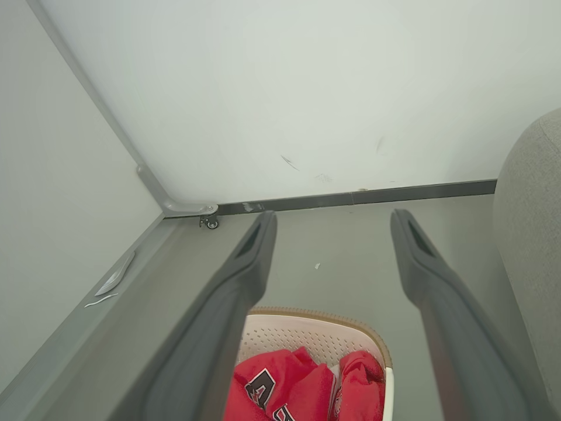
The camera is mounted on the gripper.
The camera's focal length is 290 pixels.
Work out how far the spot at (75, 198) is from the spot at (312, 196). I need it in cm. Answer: ~64.2 centimetres
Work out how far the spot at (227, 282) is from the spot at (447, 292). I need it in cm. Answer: ~5.9 centimetres
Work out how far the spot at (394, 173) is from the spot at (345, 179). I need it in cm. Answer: ~14.0 centimetres
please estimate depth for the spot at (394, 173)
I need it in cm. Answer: ~76.3 centimetres
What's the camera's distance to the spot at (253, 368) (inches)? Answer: ~18.8 inches
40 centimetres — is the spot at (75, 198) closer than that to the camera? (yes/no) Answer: No
